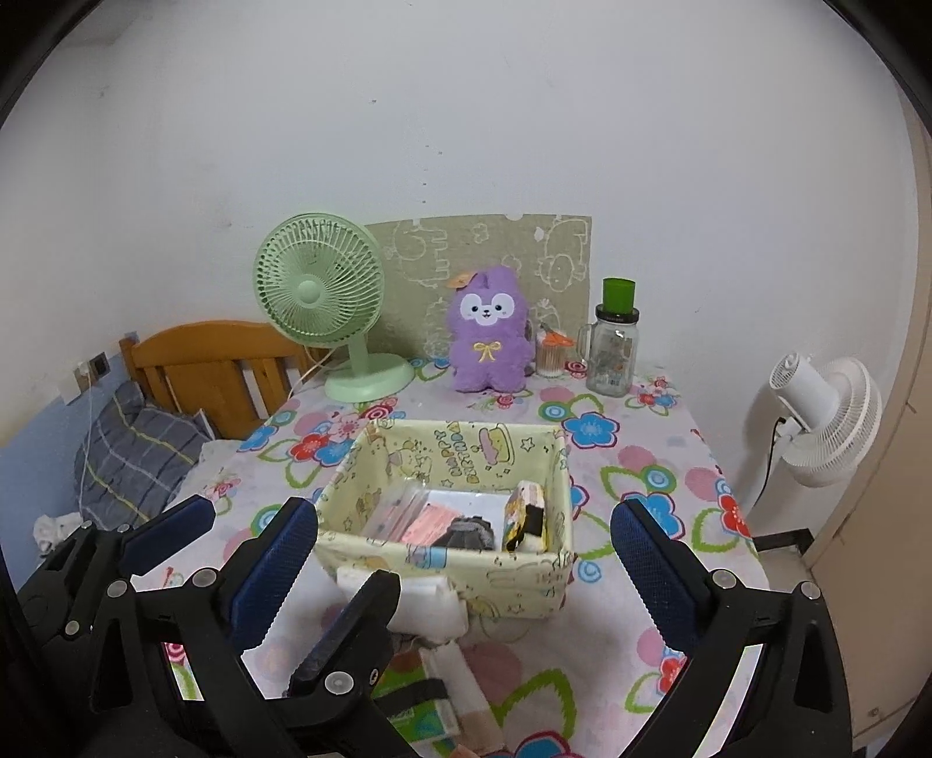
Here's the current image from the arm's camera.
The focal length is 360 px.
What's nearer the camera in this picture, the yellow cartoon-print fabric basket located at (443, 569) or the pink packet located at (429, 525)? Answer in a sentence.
The yellow cartoon-print fabric basket is in front.

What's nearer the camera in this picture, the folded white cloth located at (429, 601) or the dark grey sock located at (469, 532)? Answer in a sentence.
The folded white cloth is in front.

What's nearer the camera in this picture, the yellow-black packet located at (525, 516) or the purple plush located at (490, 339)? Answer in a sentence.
The yellow-black packet is in front.

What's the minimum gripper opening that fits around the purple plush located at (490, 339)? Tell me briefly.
Close to 13.0 centimetres.

